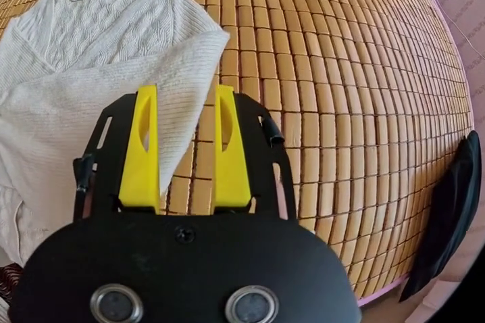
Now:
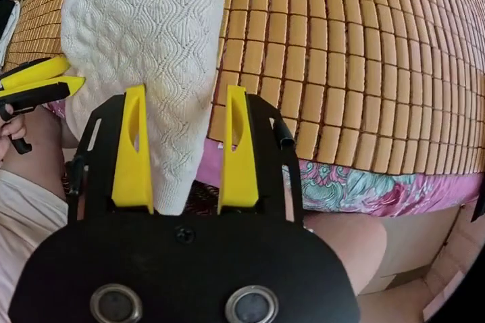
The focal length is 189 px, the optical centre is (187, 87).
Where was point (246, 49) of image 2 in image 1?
hidden
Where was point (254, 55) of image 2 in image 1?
hidden
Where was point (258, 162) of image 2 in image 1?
on the gripper
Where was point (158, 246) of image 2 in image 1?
on the gripper
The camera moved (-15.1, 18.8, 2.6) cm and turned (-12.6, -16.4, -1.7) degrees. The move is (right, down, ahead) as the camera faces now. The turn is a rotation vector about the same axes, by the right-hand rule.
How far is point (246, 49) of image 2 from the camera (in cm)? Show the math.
Same point in image 1: hidden, so can't triangulate
Depth ≈ 23.6 cm
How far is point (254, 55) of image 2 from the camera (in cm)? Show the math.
Same point in image 1: hidden, so can't triangulate
Depth ≈ 23.1 cm
